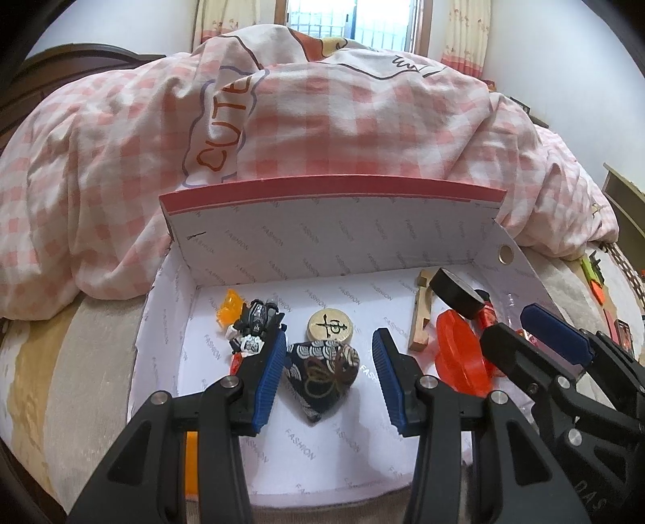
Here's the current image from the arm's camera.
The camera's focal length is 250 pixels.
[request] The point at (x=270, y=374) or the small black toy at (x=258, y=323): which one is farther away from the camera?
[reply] The small black toy at (x=258, y=323)
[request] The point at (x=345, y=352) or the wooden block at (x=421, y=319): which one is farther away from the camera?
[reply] The wooden block at (x=421, y=319)
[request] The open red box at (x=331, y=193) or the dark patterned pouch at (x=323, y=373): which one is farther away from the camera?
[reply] The open red box
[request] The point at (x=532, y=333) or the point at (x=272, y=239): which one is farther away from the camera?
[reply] The point at (x=272, y=239)
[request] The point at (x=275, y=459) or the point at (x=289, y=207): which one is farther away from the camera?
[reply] The point at (x=289, y=207)
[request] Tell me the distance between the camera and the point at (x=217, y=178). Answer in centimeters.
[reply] 18.8cm
